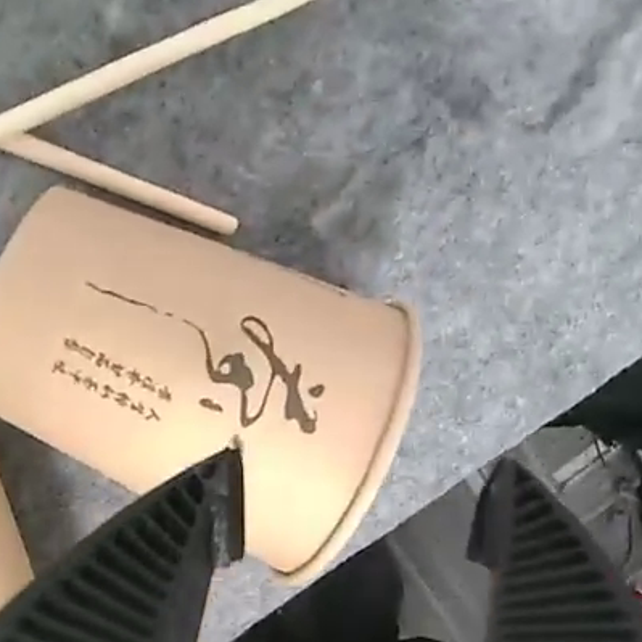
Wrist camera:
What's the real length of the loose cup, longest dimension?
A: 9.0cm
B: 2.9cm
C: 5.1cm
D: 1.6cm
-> A
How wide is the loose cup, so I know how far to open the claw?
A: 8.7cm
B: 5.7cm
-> B
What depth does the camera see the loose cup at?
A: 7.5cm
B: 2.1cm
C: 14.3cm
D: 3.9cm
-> C
